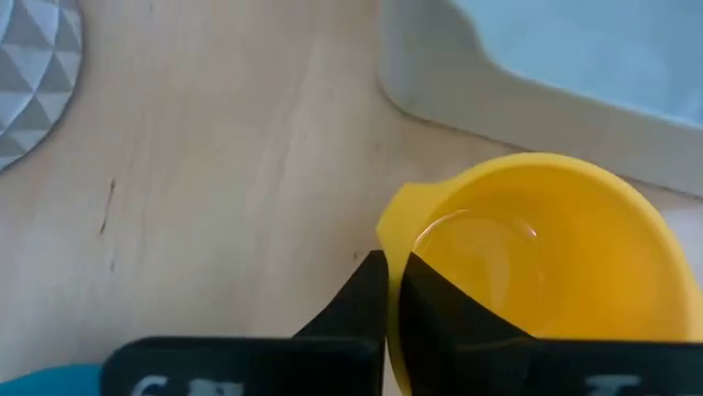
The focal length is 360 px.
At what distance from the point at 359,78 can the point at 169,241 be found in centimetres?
11.1

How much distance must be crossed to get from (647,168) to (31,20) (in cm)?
25.4

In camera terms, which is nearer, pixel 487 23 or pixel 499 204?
pixel 499 204

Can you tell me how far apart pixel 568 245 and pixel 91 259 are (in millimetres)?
186

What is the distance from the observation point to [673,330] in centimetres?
10.3

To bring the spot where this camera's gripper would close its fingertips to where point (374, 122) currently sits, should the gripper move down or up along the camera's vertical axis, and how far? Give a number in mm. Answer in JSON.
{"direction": "up", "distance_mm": 55}

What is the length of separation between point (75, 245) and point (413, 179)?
0.144 m

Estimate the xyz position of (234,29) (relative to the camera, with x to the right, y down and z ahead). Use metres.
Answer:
(-0.057, -0.081, 0.166)

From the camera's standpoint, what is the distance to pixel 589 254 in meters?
0.124

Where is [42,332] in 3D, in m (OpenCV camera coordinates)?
(-0.122, 0.051, 0.138)

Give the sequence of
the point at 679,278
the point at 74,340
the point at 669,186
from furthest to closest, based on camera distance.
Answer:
the point at 669,186 → the point at 74,340 → the point at 679,278

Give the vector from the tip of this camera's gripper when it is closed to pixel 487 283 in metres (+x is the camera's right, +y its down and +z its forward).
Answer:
(0.042, 0.013, 0.030)

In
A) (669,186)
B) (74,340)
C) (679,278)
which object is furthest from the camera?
(669,186)

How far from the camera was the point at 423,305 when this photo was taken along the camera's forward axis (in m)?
0.072

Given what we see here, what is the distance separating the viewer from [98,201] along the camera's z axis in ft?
0.488

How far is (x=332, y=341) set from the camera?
1.41 inches

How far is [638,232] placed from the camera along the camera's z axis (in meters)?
0.109

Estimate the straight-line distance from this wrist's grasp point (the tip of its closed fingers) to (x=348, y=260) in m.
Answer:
0.044

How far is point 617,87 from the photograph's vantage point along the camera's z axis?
6.84 inches

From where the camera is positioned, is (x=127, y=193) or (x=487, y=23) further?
(x=487, y=23)

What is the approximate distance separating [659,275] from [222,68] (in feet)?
0.605

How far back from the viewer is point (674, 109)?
173 millimetres

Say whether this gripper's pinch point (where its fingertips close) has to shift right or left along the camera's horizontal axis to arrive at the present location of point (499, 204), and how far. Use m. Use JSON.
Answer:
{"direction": "right", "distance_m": 0.043}

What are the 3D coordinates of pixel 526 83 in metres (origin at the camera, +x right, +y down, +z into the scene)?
(0.074, -0.051, 0.153)

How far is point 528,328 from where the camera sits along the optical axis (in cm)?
13.5

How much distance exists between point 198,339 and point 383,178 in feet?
0.421

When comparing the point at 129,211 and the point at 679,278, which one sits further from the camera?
the point at 129,211
